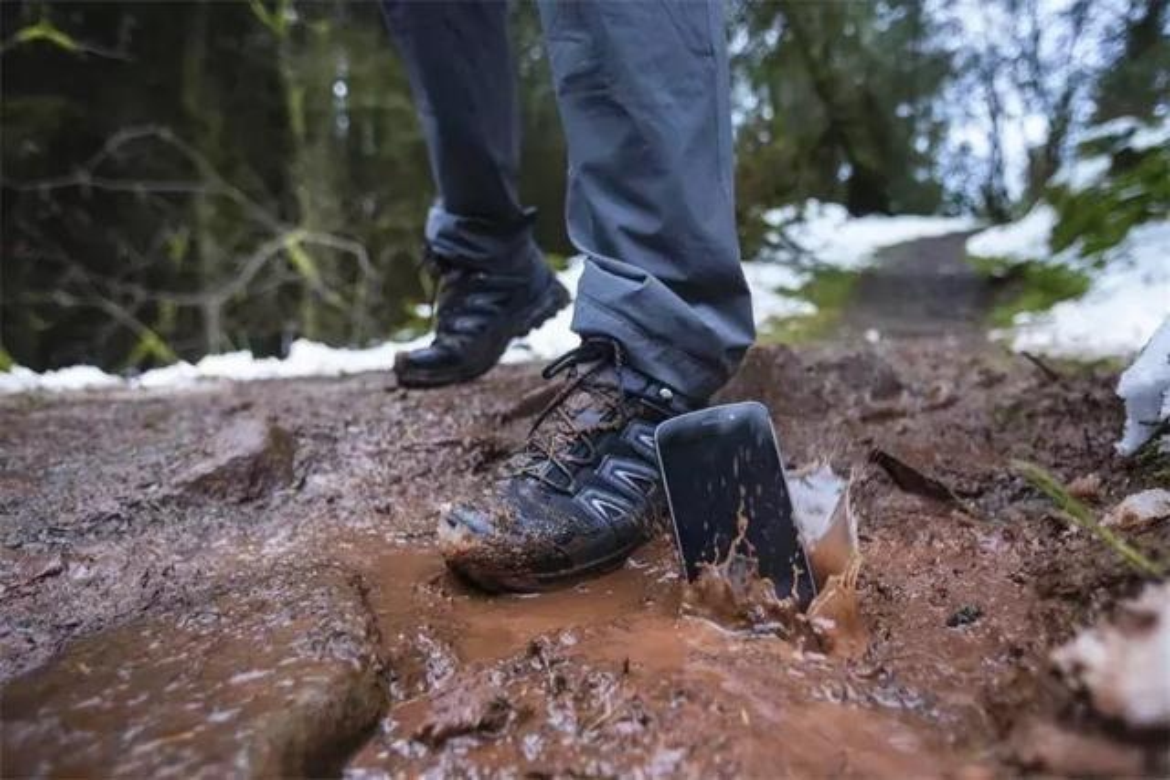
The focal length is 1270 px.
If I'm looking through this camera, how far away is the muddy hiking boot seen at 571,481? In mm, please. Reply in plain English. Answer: Along the camera's viewing axis, the muddy hiking boot seen at 571,481 is 952 millimeters out.
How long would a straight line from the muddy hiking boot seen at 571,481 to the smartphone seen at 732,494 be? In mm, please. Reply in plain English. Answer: A straight line from the muddy hiking boot seen at 571,481 to the smartphone seen at 732,494 would be 134 millimeters long.
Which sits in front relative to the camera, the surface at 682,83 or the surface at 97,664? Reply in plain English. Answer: In the depth comparison of the surface at 682,83 and the surface at 97,664, the closer one is the surface at 97,664.
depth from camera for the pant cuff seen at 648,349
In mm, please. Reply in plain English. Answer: In this image, the depth of the pant cuff seen at 648,349 is roughly 973 millimeters.
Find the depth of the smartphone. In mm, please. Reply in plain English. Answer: The smartphone has a depth from the camera of 878 millimeters.
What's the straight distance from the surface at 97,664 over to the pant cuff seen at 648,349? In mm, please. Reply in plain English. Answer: A straight line from the surface at 97,664 to the pant cuff seen at 648,349 would be 446 millimeters long.
